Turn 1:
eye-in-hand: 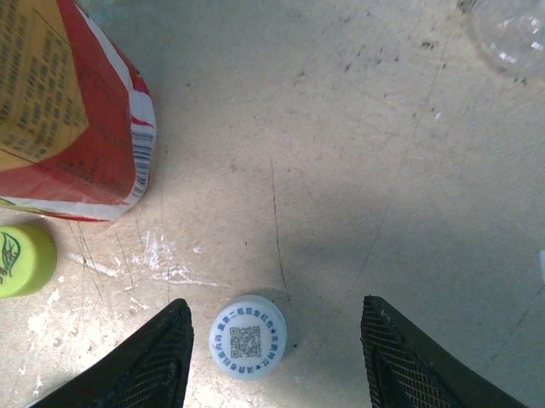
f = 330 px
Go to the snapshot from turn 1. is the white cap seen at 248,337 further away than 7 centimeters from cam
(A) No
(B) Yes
B
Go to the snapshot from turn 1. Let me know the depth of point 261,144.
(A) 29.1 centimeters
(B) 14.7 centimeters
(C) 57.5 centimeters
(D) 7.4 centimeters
B
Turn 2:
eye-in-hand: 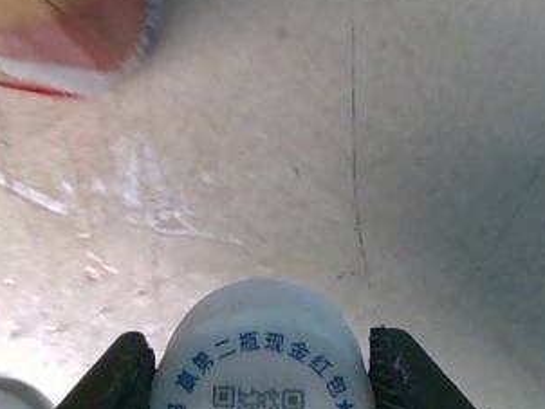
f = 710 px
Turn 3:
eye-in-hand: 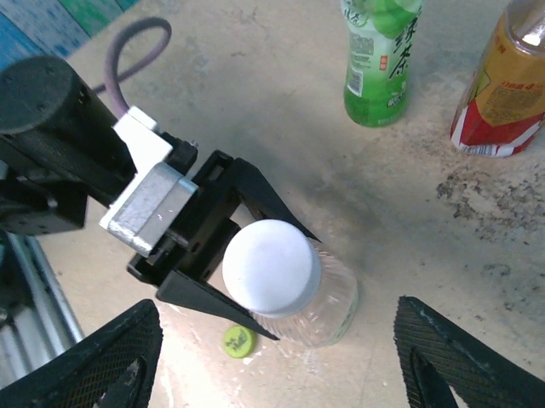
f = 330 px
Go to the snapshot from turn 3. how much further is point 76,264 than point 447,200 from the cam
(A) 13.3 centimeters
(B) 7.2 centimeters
B
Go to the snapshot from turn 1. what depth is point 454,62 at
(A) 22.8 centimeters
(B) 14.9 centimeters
B
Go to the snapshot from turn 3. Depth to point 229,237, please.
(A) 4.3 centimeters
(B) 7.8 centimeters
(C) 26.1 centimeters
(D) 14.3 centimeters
C
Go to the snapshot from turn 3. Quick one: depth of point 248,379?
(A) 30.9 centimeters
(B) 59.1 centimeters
A
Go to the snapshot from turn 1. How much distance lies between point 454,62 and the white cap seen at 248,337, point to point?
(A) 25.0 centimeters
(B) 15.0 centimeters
B
